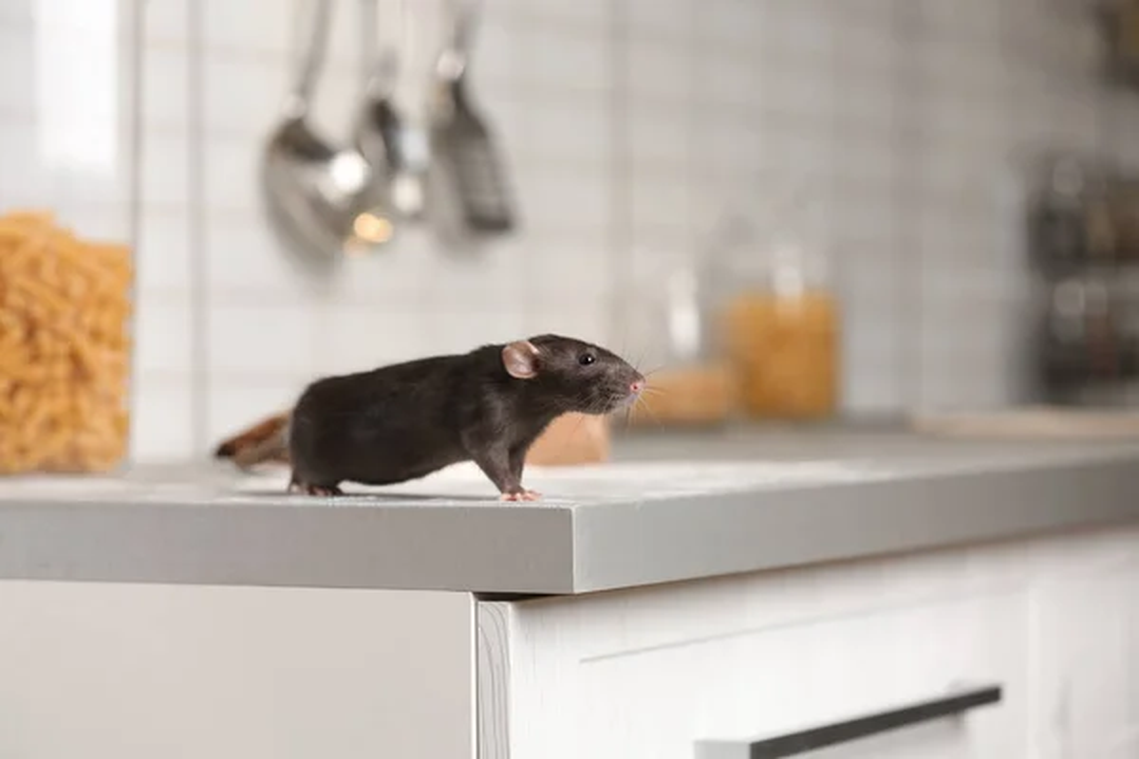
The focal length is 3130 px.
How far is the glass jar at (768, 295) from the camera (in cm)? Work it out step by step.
Edge pixels: (776, 197), (808, 418)
Actual size ≈ 22.4 cm
Apparent size = √((808 - 776)² + (418 - 197)²) = 223 px
Depth = focal length · actual size / apparent size = 3130 · 22.4 / 223 = 314.4 cm
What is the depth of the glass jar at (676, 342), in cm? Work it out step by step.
Edge pixels: (679, 261), (679, 424)
Actual size ≈ 15.5 cm
Apparent size = 424 - 261 = 163 px
Depth = focal length · actual size / apparent size = 3130 · 15.5 / 163 = 297.6 cm
